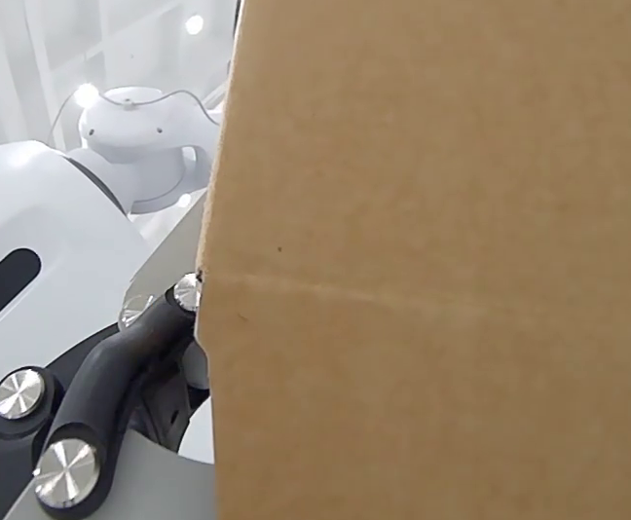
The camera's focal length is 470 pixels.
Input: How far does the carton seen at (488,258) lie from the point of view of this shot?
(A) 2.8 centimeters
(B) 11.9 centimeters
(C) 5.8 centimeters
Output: (C)
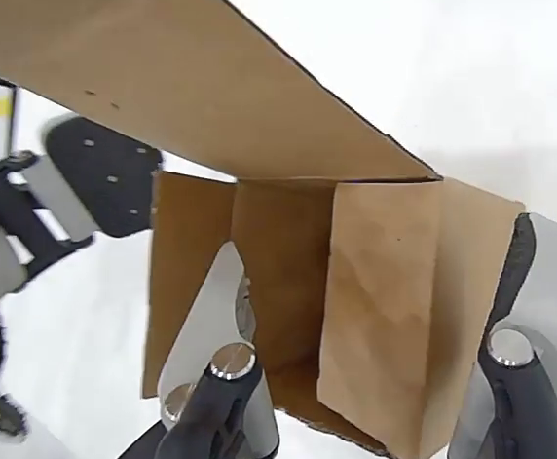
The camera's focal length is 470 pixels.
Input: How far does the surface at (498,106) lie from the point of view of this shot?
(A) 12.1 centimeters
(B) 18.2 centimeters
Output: (B)
